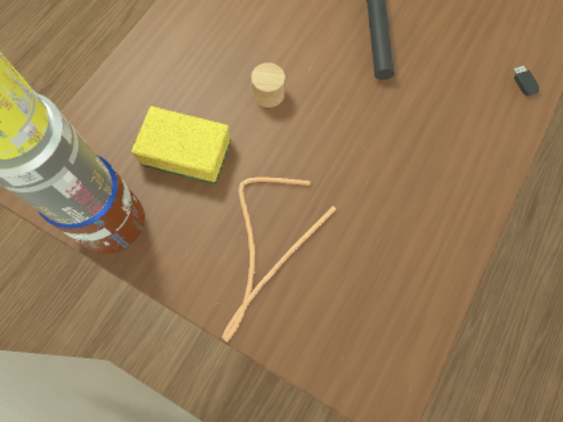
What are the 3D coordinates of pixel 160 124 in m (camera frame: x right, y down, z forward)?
(-0.134, -0.097, 0.574)

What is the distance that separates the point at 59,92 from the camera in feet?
5.077

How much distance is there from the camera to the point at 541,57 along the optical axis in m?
0.646

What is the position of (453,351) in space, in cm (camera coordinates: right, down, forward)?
(43.9, 35.5, 132.9)

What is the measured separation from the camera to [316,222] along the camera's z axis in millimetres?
576

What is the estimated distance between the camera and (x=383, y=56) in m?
0.616

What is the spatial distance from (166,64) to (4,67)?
35.7 centimetres

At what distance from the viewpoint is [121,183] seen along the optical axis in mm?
497

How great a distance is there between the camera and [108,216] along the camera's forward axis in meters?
0.482

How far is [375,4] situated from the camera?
640 millimetres

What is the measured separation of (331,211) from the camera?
0.578m
